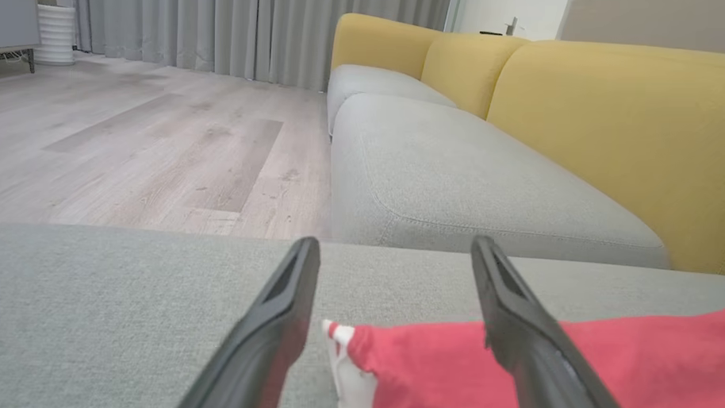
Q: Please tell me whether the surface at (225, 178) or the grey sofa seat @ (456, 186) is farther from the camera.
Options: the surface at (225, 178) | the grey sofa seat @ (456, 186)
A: the surface at (225, 178)
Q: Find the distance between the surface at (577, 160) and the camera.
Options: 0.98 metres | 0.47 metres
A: 0.98 metres
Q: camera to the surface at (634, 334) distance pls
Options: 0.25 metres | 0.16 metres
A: 0.25 metres
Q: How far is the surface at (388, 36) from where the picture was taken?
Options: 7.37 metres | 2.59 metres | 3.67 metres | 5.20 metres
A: 2.59 metres
